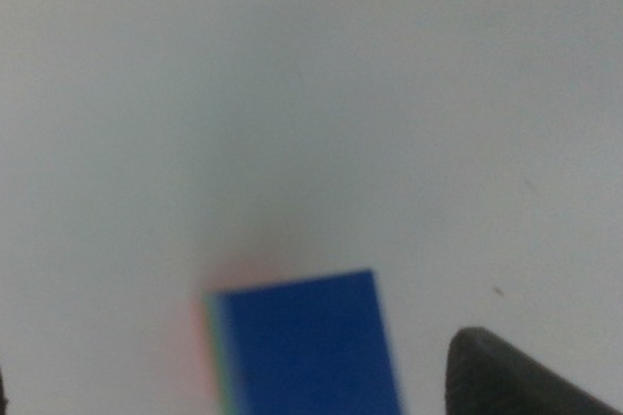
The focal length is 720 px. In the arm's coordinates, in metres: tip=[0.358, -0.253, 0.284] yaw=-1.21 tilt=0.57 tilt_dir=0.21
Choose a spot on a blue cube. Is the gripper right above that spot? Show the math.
Blue cube: pixel (309, 393)
Going straight down, the gripper lands at: (183, 357)
Error right in the picture ~ 0.040 m
Error up in the picture ~ -0.012 m
Picture right, in the arm's axes = (cos(yaw), sin(yaw)) = (cos(-1.21), sin(-1.21)) = (0.353, -0.936)
Picture up, in the arm's axes = (-sin(yaw), cos(yaw)) = (0.936, 0.353)
Move = error right * picture right + error up * picture up = 0.040 * (0.353, -0.936) + (-0.012) * (0.936, 0.353) = (0.003, -0.042) m
New position = tip + move = (0.358, -0.253) + (0.003, -0.042) = (0.361, -0.295) m
Distance to move = sqrt(0.003**2 + (-0.042)**2) = 0.042 m
Lined up (within 0.02 m)? 0.042 >= 0.02, so no
